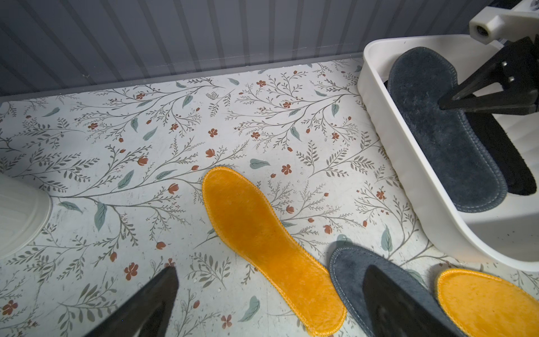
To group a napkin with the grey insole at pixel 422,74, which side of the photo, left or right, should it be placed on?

Right

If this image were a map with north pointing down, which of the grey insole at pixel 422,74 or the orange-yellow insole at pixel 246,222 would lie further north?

The orange-yellow insole

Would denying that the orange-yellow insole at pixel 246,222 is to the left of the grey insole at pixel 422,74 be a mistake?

Yes

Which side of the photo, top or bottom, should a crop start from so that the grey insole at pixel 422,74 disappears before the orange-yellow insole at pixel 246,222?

Top

